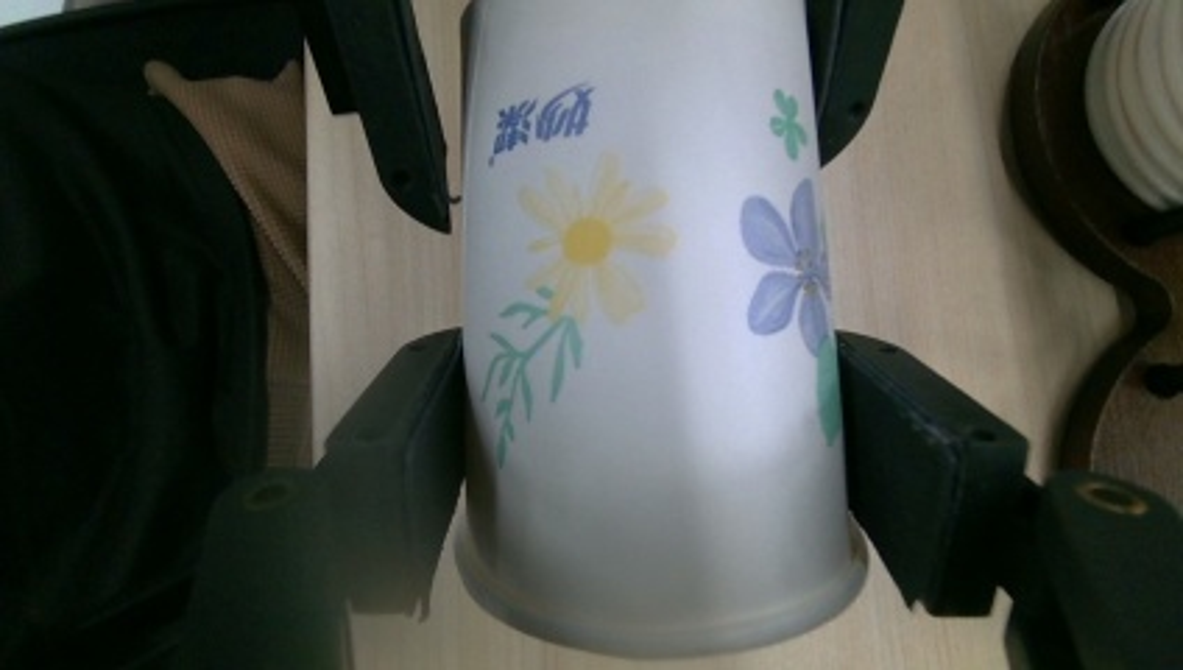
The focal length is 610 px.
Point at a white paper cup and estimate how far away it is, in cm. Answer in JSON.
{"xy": [659, 540], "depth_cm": 6.0}
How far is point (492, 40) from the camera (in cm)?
7.0
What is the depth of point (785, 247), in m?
0.066
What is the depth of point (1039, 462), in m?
0.156
